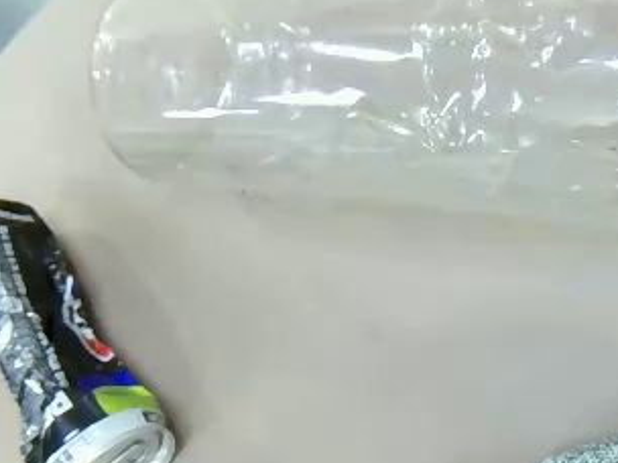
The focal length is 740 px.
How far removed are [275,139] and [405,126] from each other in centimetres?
4.1

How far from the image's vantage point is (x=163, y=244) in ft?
1.010

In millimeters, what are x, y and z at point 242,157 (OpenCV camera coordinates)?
(-21, -23, 230)

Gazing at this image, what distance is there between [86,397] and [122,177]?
0.349 ft

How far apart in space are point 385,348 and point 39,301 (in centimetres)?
13.8

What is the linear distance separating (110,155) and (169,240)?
0.189 ft

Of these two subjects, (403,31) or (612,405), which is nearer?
(403,31)

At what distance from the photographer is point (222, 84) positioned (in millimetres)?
219

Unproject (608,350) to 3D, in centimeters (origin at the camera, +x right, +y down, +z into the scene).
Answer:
(9.7, 3.7, 22.2)

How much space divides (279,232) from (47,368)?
0.337 ft

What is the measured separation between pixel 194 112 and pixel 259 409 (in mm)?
114

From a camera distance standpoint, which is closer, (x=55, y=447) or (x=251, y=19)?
(x=251, y=19)

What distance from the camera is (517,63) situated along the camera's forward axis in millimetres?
180

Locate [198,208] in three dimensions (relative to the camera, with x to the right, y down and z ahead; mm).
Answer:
(-46, -10, 304)

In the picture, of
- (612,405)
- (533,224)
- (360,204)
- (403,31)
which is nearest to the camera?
(403,31)

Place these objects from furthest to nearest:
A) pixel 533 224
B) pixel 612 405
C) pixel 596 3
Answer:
pixel 533 224 > pixel 612 405 > pixel 596 3

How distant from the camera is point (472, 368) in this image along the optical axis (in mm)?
241

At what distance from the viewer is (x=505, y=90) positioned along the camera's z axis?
183 mm

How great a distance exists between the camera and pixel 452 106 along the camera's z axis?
191 mm

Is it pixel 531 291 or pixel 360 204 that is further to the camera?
pixel 360 204

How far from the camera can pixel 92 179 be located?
33.4cm

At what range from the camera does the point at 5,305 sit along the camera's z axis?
0.276 metres

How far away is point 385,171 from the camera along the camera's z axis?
0.697 feet
